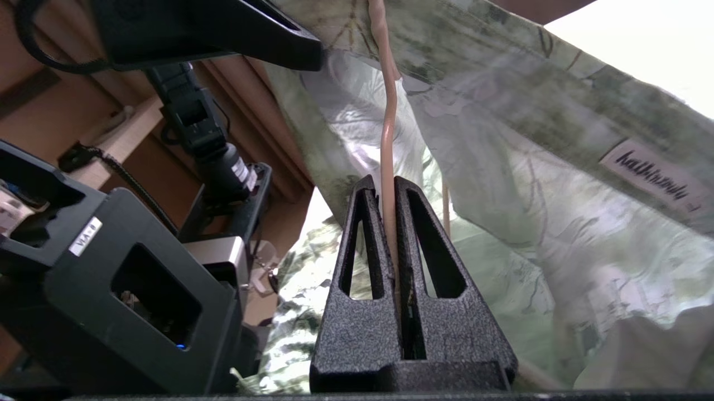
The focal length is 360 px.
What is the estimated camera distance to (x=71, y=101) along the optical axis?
58.51 inches

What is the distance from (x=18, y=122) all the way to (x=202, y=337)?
144.6 cm

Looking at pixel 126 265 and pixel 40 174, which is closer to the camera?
pixel 40 174

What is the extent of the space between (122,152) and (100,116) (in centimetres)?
56.7

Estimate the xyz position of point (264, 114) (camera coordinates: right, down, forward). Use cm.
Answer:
(-38.8, -35.8, 146.3)

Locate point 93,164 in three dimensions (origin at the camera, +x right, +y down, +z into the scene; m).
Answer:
(-0.800, -0.113, 1.069)

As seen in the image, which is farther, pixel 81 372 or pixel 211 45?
pixel 81 372

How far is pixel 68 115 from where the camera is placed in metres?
1.464

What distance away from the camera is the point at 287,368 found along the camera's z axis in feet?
1.340

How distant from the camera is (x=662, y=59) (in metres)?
0.462

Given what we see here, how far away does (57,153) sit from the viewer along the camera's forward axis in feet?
4.518

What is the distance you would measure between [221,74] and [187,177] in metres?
0.722

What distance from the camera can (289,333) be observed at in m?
0.455

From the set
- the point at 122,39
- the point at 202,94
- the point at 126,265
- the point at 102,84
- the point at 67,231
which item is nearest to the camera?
the point at 122,39

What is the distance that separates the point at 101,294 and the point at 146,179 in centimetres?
155.3

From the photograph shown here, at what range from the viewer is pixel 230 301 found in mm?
546

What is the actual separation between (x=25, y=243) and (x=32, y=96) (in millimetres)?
1540

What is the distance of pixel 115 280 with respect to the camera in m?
0.429

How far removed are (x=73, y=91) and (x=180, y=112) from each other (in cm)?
131.2

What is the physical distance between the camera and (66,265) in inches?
12.14

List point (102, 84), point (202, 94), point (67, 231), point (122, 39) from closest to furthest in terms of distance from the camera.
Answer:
point (122, 39), point (67, 231), point (202, 94), point (102, 84)

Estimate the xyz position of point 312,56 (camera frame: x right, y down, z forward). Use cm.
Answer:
(-1.7, -5.3, 13.0)

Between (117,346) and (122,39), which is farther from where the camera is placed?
(117,346)
